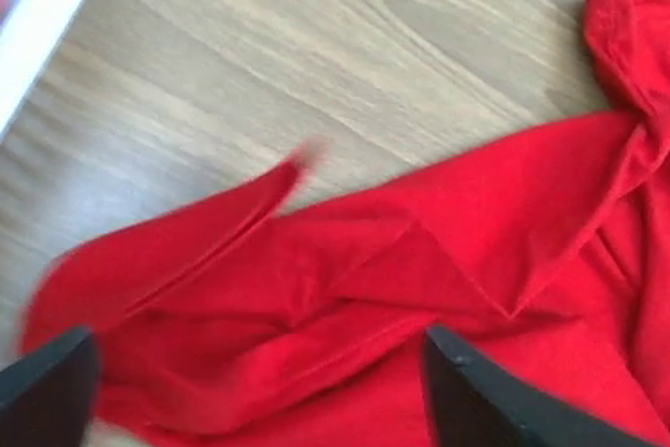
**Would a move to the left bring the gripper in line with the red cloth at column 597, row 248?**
no

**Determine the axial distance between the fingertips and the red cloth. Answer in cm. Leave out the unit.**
14.1

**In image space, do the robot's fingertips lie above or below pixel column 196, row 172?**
below

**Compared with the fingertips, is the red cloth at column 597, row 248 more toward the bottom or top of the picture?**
top

